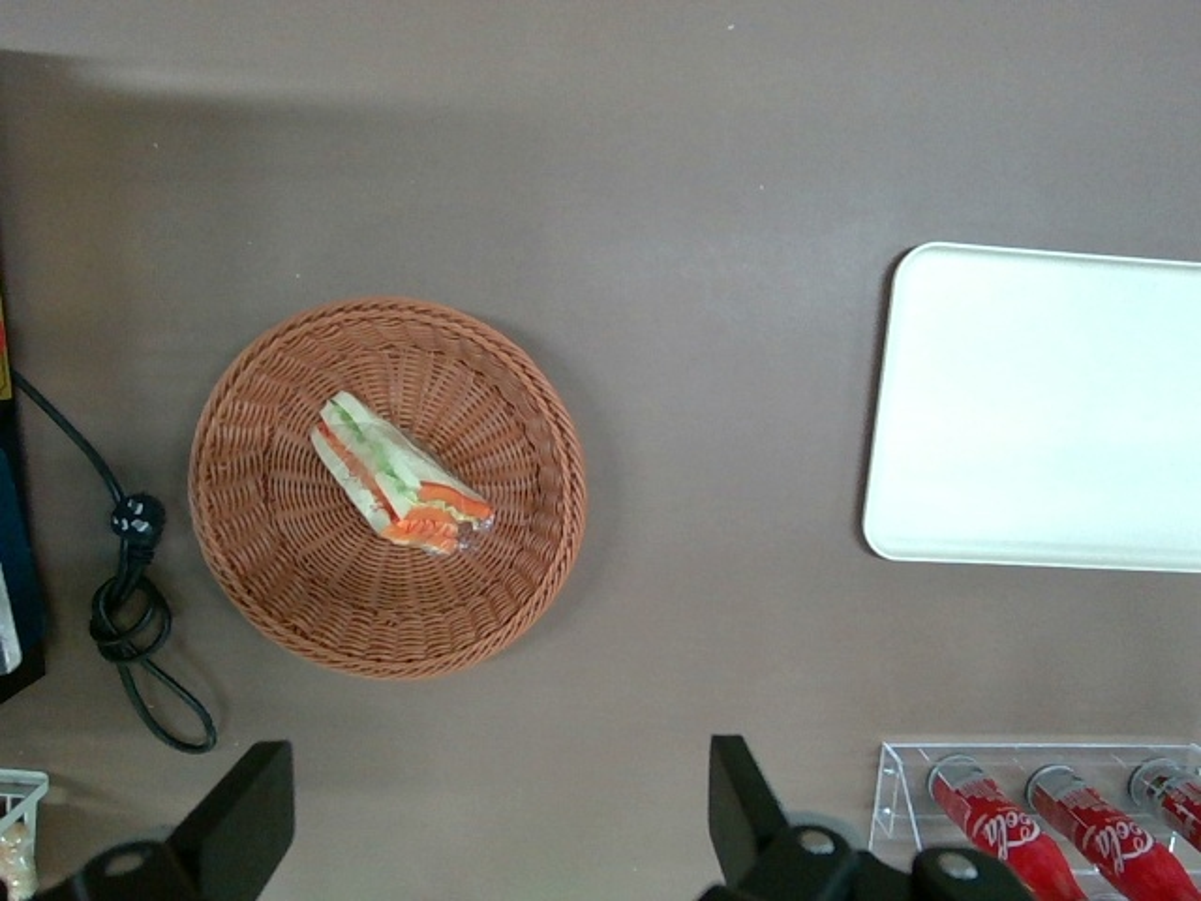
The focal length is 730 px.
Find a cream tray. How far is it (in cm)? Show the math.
Pixel: (1042, 404)
Edges: (1030, 564), (1043, 252)
Size in the image = sqrt((1043 - 1030)**2 + (564 - 252)**2) = 312 px
Actual size ~ 26.6 cm
Depth = focal length * actual size / size in the image = 730 * 26.6 / 312 = 62.2 cm
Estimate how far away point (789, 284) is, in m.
0.594
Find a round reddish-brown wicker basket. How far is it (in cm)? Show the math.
Pixel: (263, 564)
Edges: (190, 488), (586, 488)
Size in the image = 586 - 190 = 396 px
Actual size ~ 29.5 cm
Depth = focal length * actual size / size in the image = 730 * 29.5 / 396 = 54.4 cm
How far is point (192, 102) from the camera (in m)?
0.550
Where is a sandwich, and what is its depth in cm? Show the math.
Pixel: (398, 473)
Edges: (364, 517), (421, 449)
Size in the image = sqrt((421 - 364)**2 + (517 - 449)**2) = 89 px
Actual size ~ 6.3 cm
Depth = focal length * actual size / size in the image = 730 * 6.3 / 89 = 51.7 cm
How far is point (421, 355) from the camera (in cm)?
56.8
